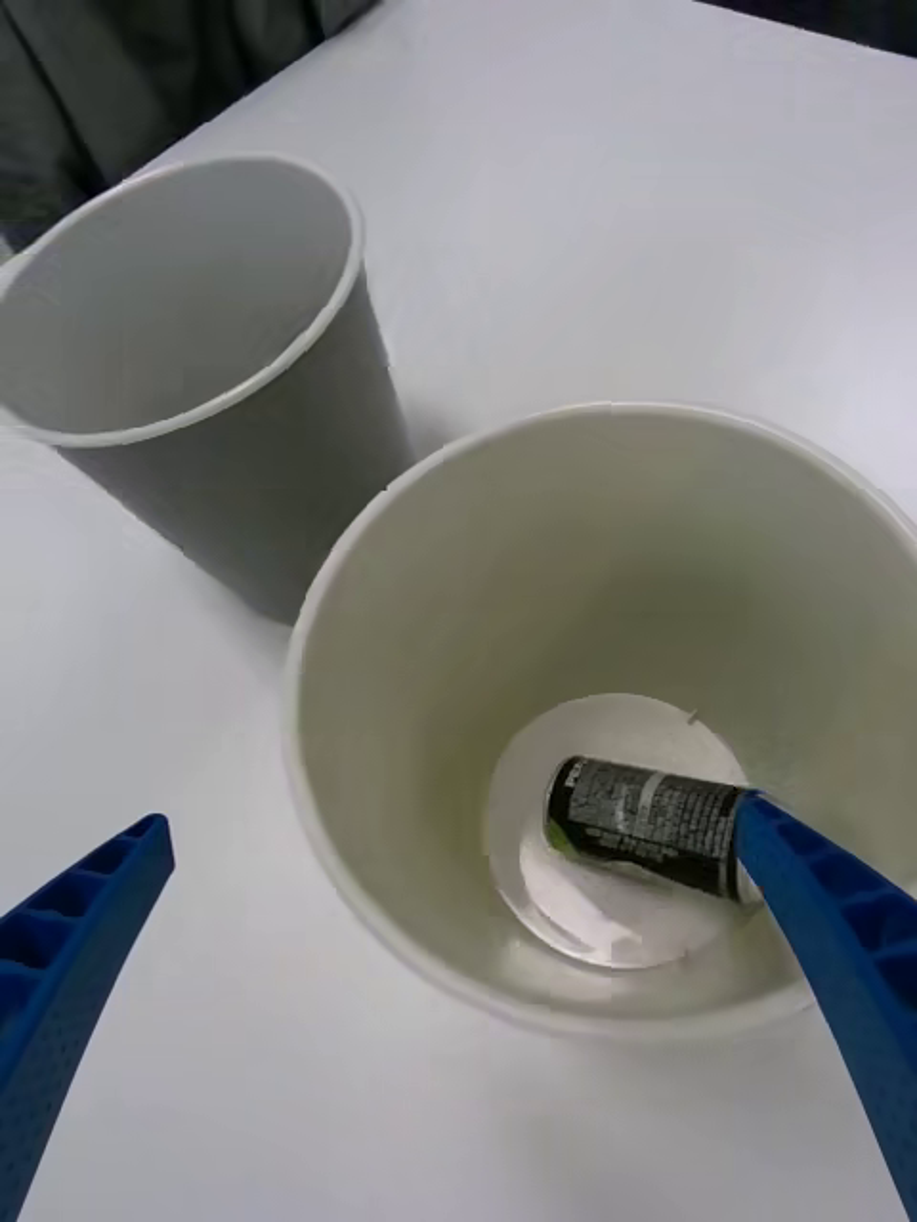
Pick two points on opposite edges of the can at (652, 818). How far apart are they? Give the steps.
Actual size ≈ 4.6 cm
Edges: (639, 867), (666, 773)
Size in the image = √((666 - 639)² + (867 - 773)²) = 98 px
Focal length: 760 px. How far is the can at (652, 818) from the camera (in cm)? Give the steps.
Depth = focal length · actual size / size in the image = 760 · 4.6 / 98 = 35.7 cm
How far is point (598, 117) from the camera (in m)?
0.76
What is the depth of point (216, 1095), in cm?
39.0
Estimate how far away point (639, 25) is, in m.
0.84
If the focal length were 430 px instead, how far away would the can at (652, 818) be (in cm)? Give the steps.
Depth = focal length · actual size / size in the image = 430 · 4.6 / 98 = 20.2 cm
